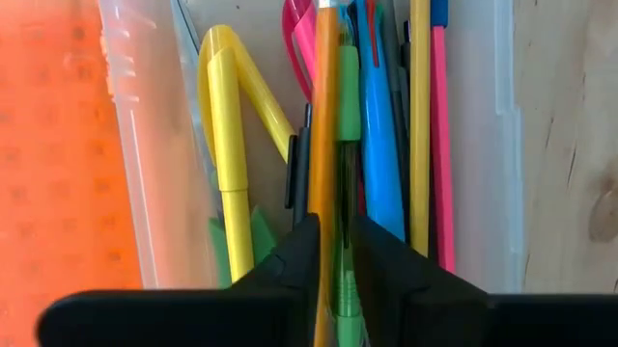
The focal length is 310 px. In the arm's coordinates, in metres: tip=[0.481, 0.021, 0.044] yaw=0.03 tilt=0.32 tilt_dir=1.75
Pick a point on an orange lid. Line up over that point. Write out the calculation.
Orange lid: pixel (58, 145)
Going straight down, the gripper lands at: (339, 228)
Error right in the picture ≈ -0.123 m
Error up in the picture ≈ 0.032 m
Picture right, in the arm's axes = (cos(yaw), sin(yaw)) = (cos(0.03), sin(0.03)) = (1.000, 0.030)
Picture up, in the arm's axes = (-sin(yaw), cos(yaw)) = (-0.030, 1.000)
Move = error right × picture right + error up × picture up = -0.123 × (1.000, 0.030) + 0.032 × (-0.030, 1.000) = (-0.124, 0.028) m
Target = tip + move = (0.481, 0.021) + (-0.124, 0.028) = (0.357, 0.049) m
Length of the move = √((-0.124)² + 0.028²) = 0.127 m
Already lined up (within 0.02 m)? 0.127 ≥ 0.02, so no
